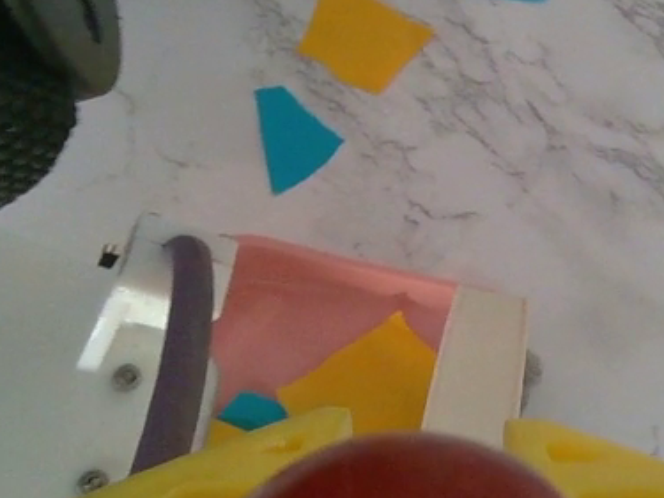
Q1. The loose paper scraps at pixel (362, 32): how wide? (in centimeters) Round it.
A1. 5 cm or so.

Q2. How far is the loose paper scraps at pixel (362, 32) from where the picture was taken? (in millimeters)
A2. It's roughly 331 mm from the lens.

